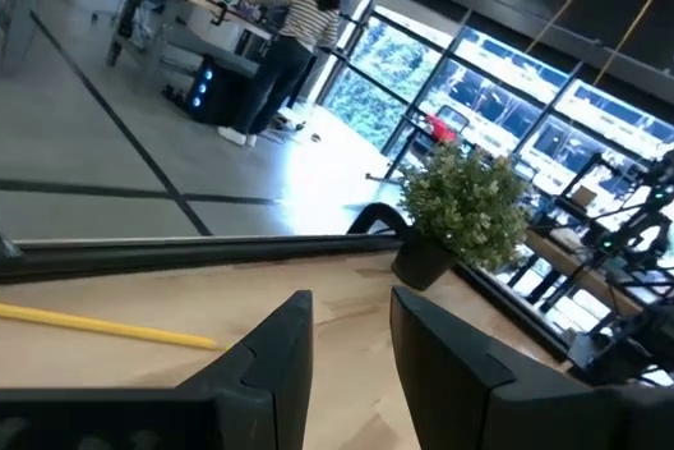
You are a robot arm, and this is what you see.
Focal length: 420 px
Prompt: Quick one: lateral offset from the jaws to the yellow pencil (metres)?
Response: From here, 0.187 m left.

Prompt: Please tell me how far I should go up or down in the end effector's frame to center on the yellow pencil. Use metres.
Response: I'd say 0.076 m down.

Prompt: Along the tool's pointing axis, how far past the tip is the yellow pencil (metres)?
Response: 0.123 m ahead.

